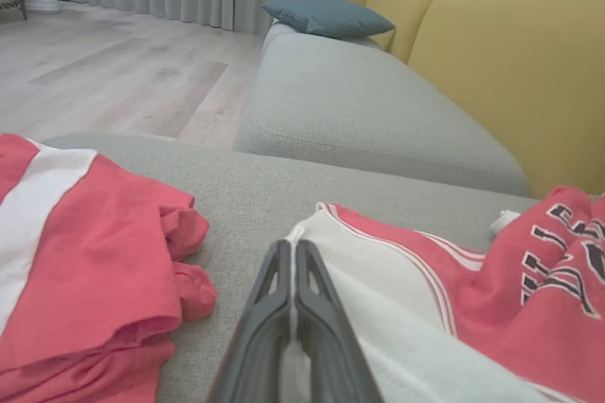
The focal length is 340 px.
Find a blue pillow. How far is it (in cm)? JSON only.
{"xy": [327, 16], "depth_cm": 146.6}
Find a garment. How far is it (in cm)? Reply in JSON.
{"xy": [22, 301], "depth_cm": 16.9}
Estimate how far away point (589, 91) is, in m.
0.581
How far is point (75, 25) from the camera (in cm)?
236.3
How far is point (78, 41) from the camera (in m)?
2.026
